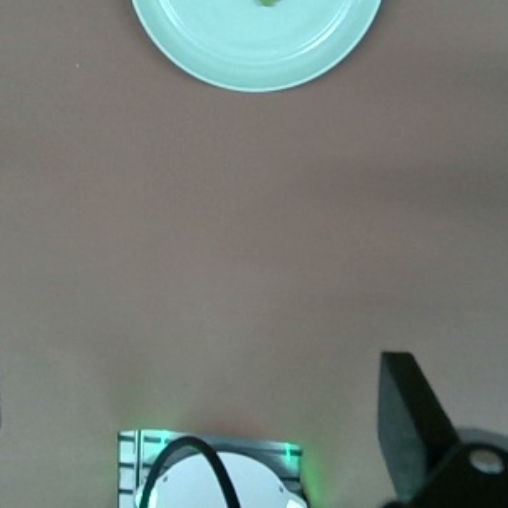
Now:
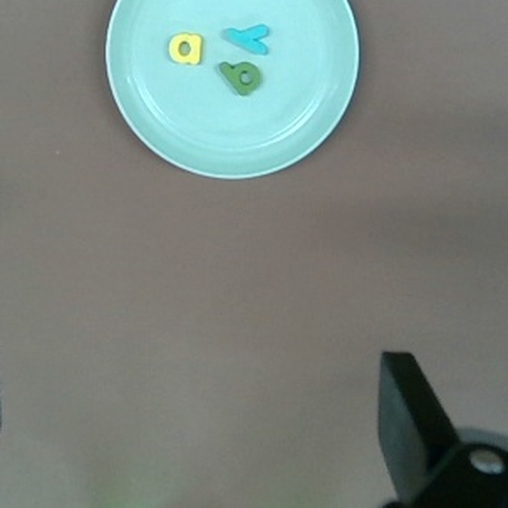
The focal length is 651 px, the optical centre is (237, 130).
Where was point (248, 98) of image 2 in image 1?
[272, 8]
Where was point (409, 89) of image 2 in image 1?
[439, 0]
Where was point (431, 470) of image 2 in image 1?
on the gripper
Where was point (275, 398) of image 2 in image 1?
[295, 312]
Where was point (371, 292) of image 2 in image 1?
[393, 209]
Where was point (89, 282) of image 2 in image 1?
[111, 197]
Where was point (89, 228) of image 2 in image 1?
[110, 143]
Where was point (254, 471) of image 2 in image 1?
[273, 383]
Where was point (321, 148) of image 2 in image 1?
[346, 61]
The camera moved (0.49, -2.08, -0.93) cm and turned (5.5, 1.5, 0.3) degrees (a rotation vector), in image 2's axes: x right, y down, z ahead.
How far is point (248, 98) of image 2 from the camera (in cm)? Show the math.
Same point in image 1: (272, 8)
Lens distortion: small
Corrected for the turn = (272, 8) rotated by (-5.5, -1.5, -0.3) degrees = (254, 72)
Parallax in y = 72 - 98 = -26 px
Pixels from centre = 72 - 130 = -58 px
Depth = (focal length · move down - pixels from centre · move ahead) / parallax = (651 · (-2.08) - (-58) · (-0.93)) / (-26) = (-1354.08 - 53.94) / (-26) = -1408.02 / (-26) = 54.2 cm
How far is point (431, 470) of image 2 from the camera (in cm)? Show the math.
Same point in image 1: it moves with the camera, so can't triangulate
Depth by eye ≈ 11.2 cm
